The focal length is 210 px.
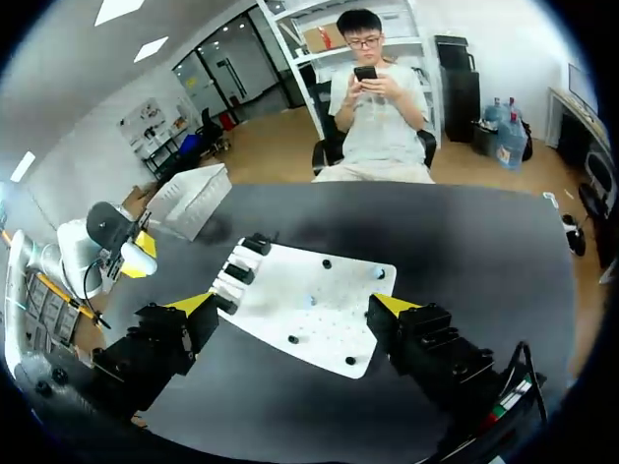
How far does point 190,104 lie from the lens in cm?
370.3

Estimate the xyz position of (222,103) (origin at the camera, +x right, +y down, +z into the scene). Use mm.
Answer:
(-1958, -2941, 3814)

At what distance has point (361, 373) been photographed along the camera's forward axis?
19.7cm

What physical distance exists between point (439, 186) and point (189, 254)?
22.80 inches

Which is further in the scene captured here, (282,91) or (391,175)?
(282,91)

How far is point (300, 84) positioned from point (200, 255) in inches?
68.88

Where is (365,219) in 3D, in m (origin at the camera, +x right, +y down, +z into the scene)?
(0.097, -0.021, 0.351)

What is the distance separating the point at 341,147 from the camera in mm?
1000

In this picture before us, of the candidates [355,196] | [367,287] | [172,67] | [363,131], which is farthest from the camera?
[172,67]

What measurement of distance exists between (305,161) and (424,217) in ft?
6.011

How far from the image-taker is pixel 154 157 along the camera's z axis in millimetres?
2905

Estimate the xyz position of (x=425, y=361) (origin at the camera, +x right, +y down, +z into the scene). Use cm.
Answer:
(4.0, 4.4, 5.2)

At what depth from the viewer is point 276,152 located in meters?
2.367

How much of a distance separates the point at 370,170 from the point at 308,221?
1.657 feet

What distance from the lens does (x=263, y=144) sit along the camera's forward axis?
2713 millimetres

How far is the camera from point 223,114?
3.931 metres

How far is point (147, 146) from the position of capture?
2.614 m

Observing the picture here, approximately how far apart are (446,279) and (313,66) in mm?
2290

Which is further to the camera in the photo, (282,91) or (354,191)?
(282,91)

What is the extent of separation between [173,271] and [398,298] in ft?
1.609

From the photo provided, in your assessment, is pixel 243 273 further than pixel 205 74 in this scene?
No

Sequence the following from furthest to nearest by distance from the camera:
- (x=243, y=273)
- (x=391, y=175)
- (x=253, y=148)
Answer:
1. (x=253, y=148)
2. (x=391, y=175)
3. (x=243, y=273)

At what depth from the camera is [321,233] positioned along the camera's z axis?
0.364 meters
